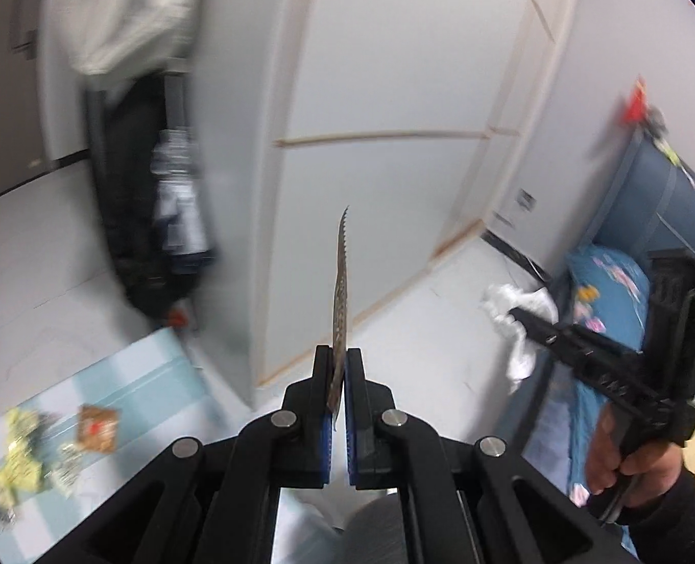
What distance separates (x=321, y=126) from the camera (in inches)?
14.10

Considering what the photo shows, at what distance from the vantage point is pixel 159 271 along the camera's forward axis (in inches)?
18.28

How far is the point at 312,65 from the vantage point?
28.3 cm

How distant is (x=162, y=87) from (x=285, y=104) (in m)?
0.23

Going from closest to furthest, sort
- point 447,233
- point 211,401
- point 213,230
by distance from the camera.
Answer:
point 211,401, point 213,230, point 447,233

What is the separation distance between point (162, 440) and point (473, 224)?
164.2cm

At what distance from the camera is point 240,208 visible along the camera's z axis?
0.40 metres

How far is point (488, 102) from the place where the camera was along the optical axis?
0.71 m

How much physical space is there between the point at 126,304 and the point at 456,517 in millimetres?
1122

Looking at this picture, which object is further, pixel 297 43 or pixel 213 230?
pixel 213 230

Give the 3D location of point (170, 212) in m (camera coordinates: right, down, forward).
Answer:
(-0.258, -0.102, 0.401)

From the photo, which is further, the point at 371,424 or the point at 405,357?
the point at 405,357

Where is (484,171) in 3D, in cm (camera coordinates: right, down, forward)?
(53.7, -42.9, 109.3)

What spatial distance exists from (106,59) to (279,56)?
234 mm

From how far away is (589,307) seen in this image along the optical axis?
27.68 inches

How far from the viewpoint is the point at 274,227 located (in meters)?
0.42

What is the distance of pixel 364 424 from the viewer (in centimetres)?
8.0
